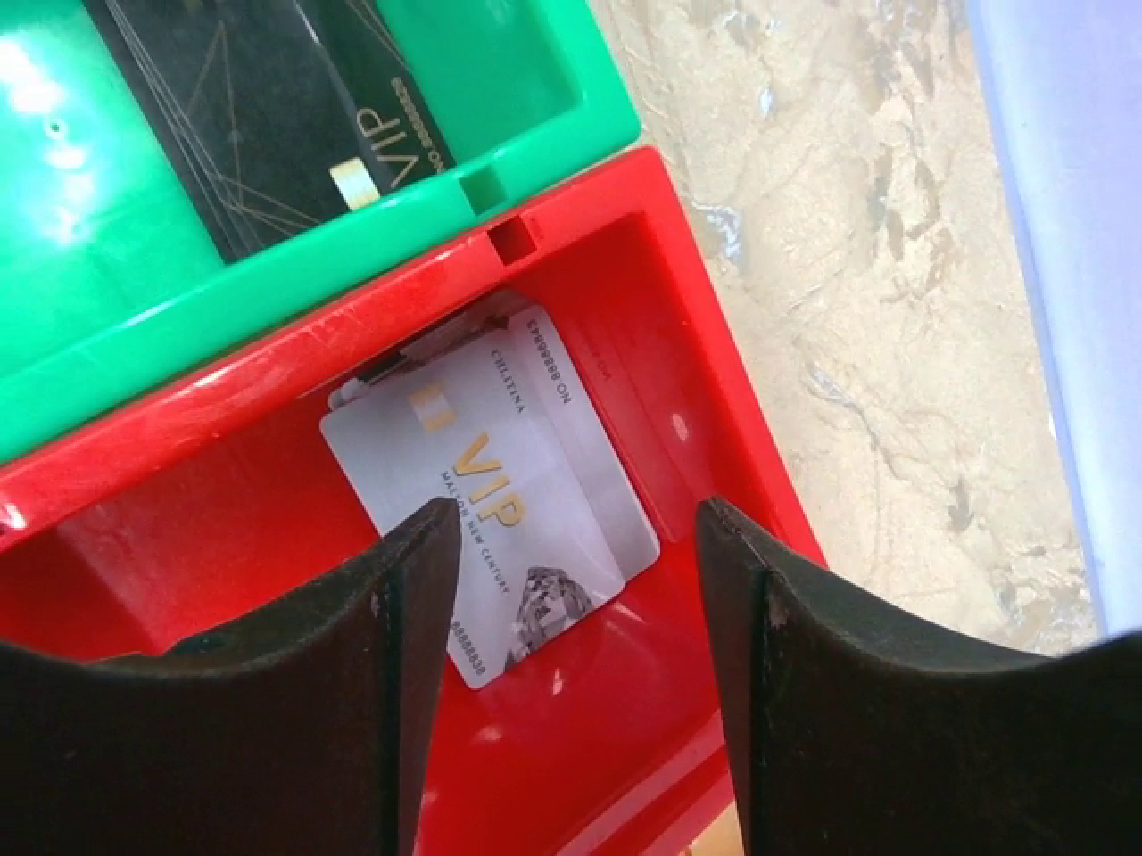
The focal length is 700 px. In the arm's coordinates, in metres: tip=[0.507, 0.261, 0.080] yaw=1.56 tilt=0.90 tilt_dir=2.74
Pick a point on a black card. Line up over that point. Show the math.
Black card: pixel (288, 111)
Where the gripper would land: (507, 484)
Error right in the image ≈ -0.052 m
Error up in the image ≈ 0.093 m
Image right, in the arm's axes = (cos(yaw), sin(yaw)) = (cos(1.56), sin(1.56)) = (0.011, 1.000)
Image up, in the arm's axes = (-sin(yaw), cos(yaw)) = (-1.000, 0.011)
Move = error right × image right + error up × image up = -0.052 × (0.011, 1.000) + 0.093 × (-1.000, 0.011) = (-0.094, -0.051) m
Target = tip + move = (0.507, 0.261) + (-0.094, -0.051) = (0.413, 0.210) m
Distance to move = √((-0.094)² + (-0.051)²) = 0.107 m
Lined up before moving (within 0.02 m)? 0.107 ≥ 0.02, so no
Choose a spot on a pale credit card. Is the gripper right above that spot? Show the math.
Pale credit card: pixel (493, 427)
Where the gripper would land: (507, 484)
Error right in the image ≈ -0.004 m
Error up in the image ≈ 0.016 m
Image right, in the arm's axes = (cos(yaw), sin(yaw)) = (cos(1.56), sin(1.56)) = (0.011, 1.000)
Image up, in the arm's axes = (-sin(yaw), cos(yaw)) = (-1.000, 0.011)
Move = error right × image right + error up × image up = -0.004 × (0.011, 1.000) + 0.016 × (-1.000, 0.011) = (-0.016, -0.004) m
Target = tip + move = (0.507, 0.261) + (-0.016, -0.004) = (0.491, 0.257) m
Distance to move = √((-0.016)² + (-0.004)²) = 0.016 m
Lined up (within 0.02 m)? 0.016 < 0.02, so yes
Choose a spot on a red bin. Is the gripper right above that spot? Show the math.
Red bin: pixel (204, 500)
Where the gripper would land: (507, 484)
Error right in the image ≈ -0.074 m
Error up in the image ≈ -0.001 m
Image right, in the arm's axes = (cos(yaw), sin(yaw)) = (cos(1.56), sin(1.56)) = (0.011, 1.000)
Image up, in the arm's axes = (-sin(yaw), cos(yaw)) = (-1.000, 0.011)
Move = error right × image right + error up × image up = -0.074 × (0.011, 1.000) + (-0.001) × (-1.000, 0.011) = (0.000, -0.074) m
Target = tip + move = (0.507, 0.261) + (0.000, -0.074) = (0.507, 0.187) m
Distance to move = √(0.000² + (-0.074)²) = 0.074 m
Lined up (within 0.02 m)? 0.074 ≥ 0.02, so no
